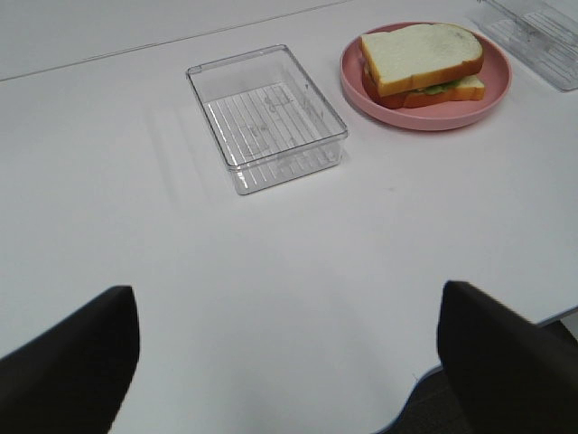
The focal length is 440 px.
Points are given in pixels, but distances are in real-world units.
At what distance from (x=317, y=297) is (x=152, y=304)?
0.15 m

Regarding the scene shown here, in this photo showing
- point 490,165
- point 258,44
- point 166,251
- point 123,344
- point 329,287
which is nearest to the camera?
point 123,344

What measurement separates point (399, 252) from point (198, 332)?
0.642 ft

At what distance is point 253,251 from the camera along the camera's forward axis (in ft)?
1.40

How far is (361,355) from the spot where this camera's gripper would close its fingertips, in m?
0.26

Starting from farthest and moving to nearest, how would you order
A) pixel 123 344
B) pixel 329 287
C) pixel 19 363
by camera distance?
pixel 329 287 → pixel 123 344 → pixel 19 363

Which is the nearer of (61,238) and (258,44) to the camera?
(61,238)

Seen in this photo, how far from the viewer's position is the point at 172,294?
0.40 metres

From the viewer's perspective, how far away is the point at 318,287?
0.40m

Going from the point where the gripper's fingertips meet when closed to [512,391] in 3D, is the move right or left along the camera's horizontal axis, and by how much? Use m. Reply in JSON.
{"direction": "right", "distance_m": 0.044}

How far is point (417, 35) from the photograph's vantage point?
56.6 centimetres

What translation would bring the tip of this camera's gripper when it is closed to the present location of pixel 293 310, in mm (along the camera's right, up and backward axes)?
(5, -66, -265)

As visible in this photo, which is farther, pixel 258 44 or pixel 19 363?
pixel 258 44

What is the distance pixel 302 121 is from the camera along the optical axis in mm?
549

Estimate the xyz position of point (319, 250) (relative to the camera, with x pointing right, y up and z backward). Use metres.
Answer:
(0.031, -0.051, -0.425)

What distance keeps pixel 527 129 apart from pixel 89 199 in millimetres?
500

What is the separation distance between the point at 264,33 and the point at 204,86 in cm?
18.0

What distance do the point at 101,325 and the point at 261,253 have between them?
1.081 ft

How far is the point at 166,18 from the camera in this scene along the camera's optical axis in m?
0.73

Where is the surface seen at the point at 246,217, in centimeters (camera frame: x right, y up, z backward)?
(-4.2, -2.1, -45.6)

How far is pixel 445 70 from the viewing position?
522 mm

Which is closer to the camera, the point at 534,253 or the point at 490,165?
the point at 534,253

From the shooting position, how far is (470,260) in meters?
0.41

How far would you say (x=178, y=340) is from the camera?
0.37 meters

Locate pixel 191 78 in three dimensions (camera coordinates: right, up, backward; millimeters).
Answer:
(-118, 146, -549)

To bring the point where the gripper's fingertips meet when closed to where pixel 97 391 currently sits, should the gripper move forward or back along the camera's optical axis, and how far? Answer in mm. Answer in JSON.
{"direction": "back", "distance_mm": 24}

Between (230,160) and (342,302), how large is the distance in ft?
0.70
